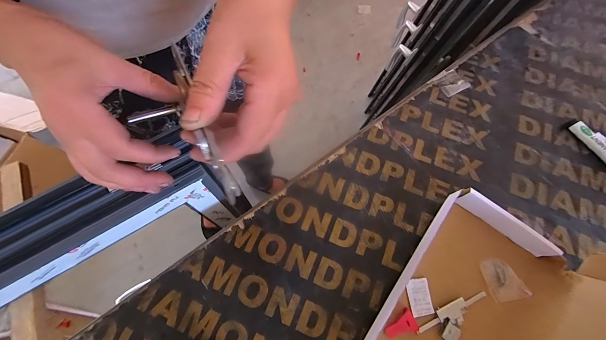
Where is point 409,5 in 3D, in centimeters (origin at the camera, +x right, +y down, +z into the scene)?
(37.8, -58.4, 94.4)

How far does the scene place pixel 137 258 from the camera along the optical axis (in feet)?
3.661

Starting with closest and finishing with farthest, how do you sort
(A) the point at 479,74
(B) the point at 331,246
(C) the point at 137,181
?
(C) the point at 137,181 < (B) the point at 331,246 < (A) the point at 479,74

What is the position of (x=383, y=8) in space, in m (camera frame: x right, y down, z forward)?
(0.548, -1.105, 1.815)

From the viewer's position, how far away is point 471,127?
408mm

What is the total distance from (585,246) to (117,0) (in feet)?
2.091

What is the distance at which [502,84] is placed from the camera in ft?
1.445

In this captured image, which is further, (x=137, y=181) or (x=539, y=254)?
(x=539, y=254)

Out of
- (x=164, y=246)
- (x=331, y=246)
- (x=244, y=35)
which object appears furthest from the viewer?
(x=164, y=246)

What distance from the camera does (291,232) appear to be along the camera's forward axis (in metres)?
0.341

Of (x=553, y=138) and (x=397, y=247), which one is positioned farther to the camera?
(x=553, y=138)

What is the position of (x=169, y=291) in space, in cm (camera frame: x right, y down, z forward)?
(-15.7, 14.2, 31.3)

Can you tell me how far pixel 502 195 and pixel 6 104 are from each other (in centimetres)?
193.0

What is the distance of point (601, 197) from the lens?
366 mm

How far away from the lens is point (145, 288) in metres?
0.312

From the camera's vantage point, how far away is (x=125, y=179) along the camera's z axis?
0.732 feet

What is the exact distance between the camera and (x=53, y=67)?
0.188 metres

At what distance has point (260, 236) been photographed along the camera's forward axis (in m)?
0.338

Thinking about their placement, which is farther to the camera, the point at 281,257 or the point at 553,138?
the point at 553,138

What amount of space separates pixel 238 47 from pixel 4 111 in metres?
1.742

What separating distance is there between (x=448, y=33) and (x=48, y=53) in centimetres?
84.5

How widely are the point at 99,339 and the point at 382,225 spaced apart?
35.2cm

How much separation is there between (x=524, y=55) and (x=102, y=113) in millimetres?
624
